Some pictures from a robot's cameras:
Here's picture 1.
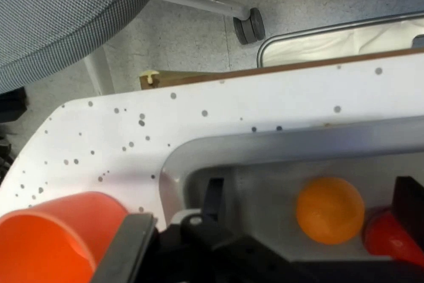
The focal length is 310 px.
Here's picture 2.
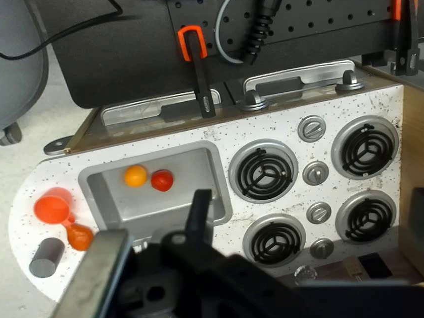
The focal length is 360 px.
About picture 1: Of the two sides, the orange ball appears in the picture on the right.
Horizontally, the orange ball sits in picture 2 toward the left.
